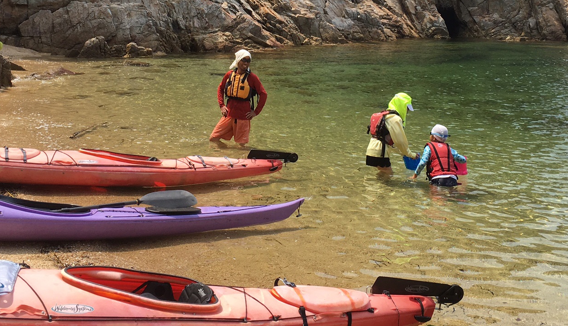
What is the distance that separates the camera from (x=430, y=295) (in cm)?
410

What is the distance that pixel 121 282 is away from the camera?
3660 mm

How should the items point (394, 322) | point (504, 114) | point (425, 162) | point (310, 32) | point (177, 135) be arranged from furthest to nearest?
point (310, 32) → point (504, 114) → point (177, 135) → point (425, 162) → point (394, 322)

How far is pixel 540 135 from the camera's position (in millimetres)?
10097

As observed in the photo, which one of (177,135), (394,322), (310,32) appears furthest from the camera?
(310,32)

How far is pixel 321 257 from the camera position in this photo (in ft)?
16.2

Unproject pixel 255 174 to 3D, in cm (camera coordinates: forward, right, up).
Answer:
(680, -34, -14)

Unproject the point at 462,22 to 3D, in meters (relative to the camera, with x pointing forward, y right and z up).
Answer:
(38.17, 11.56, 9.15)

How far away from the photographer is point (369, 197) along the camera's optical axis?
21.2 ft

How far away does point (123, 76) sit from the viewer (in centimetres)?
1405

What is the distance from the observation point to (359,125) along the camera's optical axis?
399 inches

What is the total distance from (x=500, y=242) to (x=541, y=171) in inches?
110

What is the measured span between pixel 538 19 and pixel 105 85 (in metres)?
30.5

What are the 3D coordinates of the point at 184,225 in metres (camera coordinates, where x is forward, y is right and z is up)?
(5.09, -0.89, -0.56)

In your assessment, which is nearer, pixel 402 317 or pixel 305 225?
pixel 402 317

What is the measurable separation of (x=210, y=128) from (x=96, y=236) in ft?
15.3

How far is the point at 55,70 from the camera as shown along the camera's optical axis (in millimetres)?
13485

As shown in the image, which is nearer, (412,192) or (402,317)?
(402,317)

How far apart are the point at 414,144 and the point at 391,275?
4.81 metres

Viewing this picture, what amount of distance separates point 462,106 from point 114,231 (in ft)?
32.0

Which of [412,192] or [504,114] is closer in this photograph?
[412,192]

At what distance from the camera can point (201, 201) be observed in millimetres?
6171

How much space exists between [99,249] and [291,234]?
69.4 inches
